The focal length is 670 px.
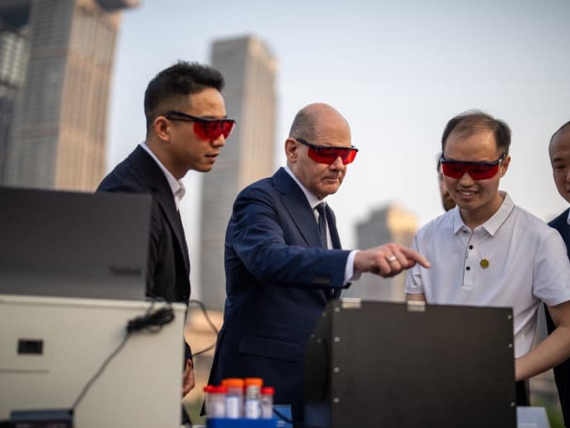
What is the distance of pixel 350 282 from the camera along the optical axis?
2.89 metres

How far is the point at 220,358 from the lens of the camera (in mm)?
3482

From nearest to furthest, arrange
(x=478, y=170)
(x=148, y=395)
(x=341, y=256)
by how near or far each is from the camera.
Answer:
1. (x=148, y=395)
2. (x=341, y=256)
3. (x=478, y=170)

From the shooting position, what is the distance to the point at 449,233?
3.62m

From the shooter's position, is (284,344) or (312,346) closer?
(312,346)

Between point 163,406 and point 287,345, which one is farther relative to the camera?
point 287,345

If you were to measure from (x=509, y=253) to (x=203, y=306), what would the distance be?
1.58m

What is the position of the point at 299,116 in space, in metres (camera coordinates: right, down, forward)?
(0.09, -0.56, 3.87)

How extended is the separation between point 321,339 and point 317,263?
1.37ft

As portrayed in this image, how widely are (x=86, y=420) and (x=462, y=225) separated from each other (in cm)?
214

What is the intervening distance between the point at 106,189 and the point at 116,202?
101 centimetres

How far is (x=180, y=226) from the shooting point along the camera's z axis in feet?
11.9

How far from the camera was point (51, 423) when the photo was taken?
2.13 meters

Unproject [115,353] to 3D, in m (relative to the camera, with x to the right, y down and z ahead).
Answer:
(-0.58, 0.48, 2.30)

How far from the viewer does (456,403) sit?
2.41 metres

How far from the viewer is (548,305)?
126 inches

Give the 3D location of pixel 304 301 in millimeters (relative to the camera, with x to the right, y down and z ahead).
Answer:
(100, 442, 3351)

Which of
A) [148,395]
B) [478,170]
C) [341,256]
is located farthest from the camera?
[478,170]

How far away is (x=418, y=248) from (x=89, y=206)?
1986 mm

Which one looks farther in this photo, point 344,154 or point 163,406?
point 344,154

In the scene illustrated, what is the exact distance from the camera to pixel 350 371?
7.70 ft

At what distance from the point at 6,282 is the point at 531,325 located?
244cm

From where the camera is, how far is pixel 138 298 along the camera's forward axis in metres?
2.39
